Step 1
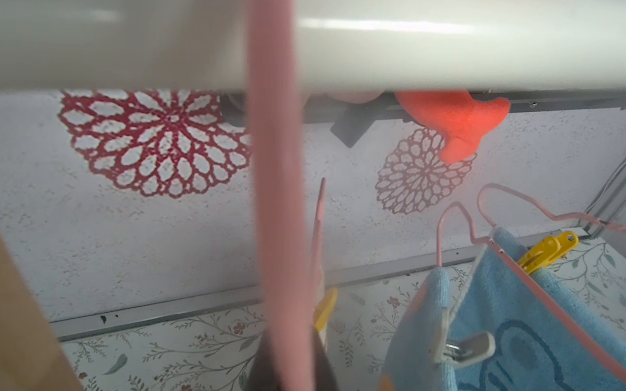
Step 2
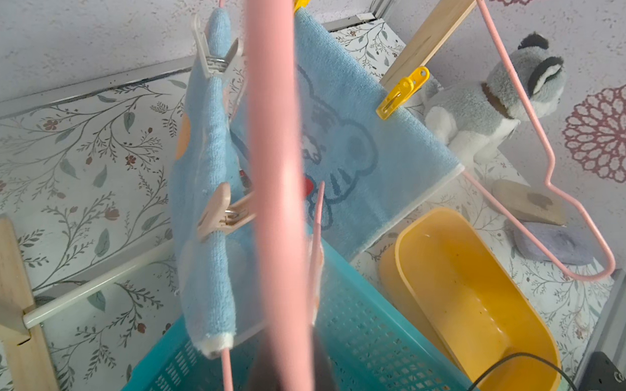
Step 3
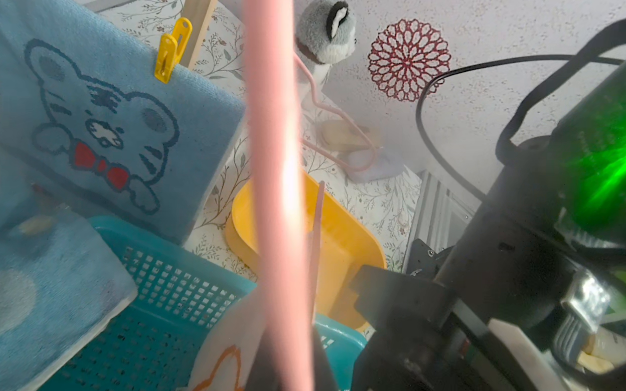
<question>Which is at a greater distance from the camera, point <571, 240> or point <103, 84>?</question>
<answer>point <103, 84></answer>
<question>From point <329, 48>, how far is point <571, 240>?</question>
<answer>19.4 inches</answer>
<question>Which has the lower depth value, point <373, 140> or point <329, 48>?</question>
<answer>point <329, 48></answer>
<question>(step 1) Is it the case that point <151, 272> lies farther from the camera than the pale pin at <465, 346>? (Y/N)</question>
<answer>Y</answer>
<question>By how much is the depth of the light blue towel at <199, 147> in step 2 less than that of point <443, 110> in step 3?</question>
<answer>19.5 inches</answer>
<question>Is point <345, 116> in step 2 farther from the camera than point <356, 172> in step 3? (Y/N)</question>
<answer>N</answer>
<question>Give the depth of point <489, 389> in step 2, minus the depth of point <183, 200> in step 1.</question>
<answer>4.0 inches</answer>
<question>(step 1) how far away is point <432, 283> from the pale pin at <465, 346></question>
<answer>2.0 inches</answer>
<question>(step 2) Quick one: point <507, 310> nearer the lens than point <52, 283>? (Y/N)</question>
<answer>N</answer>
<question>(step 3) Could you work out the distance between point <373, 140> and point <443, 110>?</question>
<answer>6.4 inches</answer>
